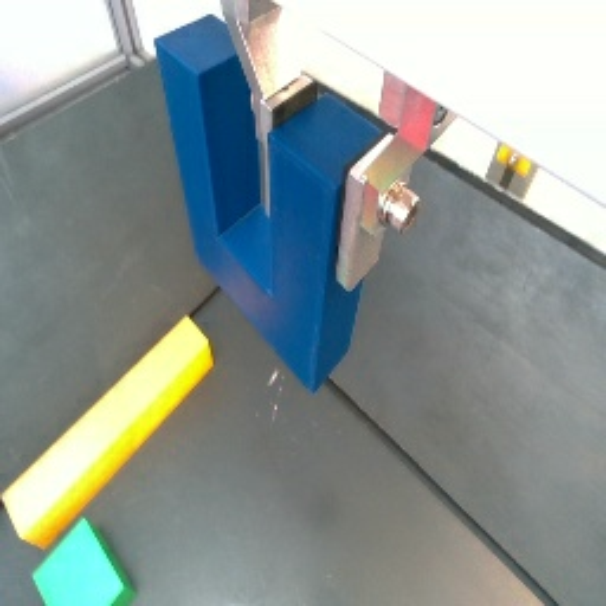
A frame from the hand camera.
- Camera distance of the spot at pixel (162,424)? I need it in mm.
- Approximately 389 millimetres
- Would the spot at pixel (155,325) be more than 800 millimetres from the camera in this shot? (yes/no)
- No
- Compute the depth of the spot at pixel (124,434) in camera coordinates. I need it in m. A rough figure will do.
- Approximately 0.35 metres
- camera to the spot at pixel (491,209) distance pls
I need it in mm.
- Approximately 333 millimetres
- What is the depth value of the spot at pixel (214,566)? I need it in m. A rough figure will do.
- Approximately 0.33 metres
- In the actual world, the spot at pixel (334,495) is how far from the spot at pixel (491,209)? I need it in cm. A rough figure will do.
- Approximately 25 centimetres
